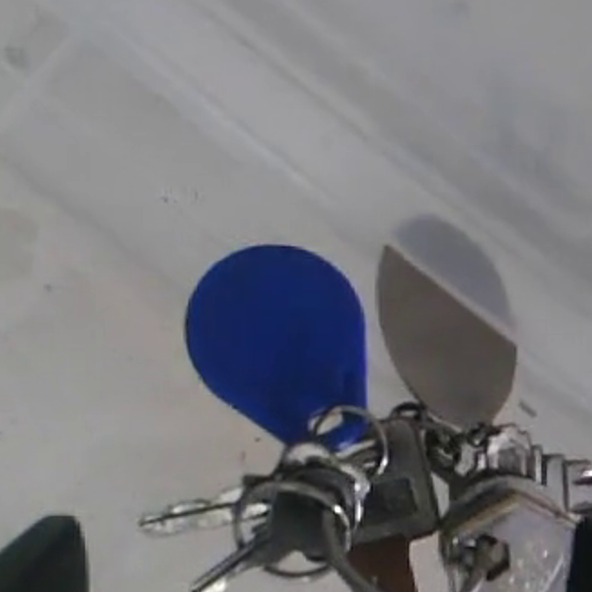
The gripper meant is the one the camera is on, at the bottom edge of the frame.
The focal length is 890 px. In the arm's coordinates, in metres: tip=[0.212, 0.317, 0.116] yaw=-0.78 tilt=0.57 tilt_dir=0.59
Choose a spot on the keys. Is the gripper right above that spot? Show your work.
Keys: pixel (382, 486)
Spot straight below the gripper: (317, 563)
Error right in the picture ≈ 0.012 m
Error up in the picture ≈ 0.012 m
Picture right, in the arm's axes = (cos(yaw), sin(yaw)) = (cos(-0.78), sin(-0.78)) = (0.711, -0.703)
Picture up, in the arm's axes = (-sin(yaw), cos(yaw)) = (0.703, 0.711)
Move = error right × picture right + error up × picture up = 0.012 × (0.711, -0.703) + 0.012 × (0.703, 0.711) = (0.017, 0.000) m
Goal = tip + move = (0.212, 0.317) + (0.017, 0.000) = (0.229, 0.317) m
Distance to move = √(0.017² + 0.000²) = 0.017 m
Lined up (within 0.02 m)? 0.017 < 0.02, so yes
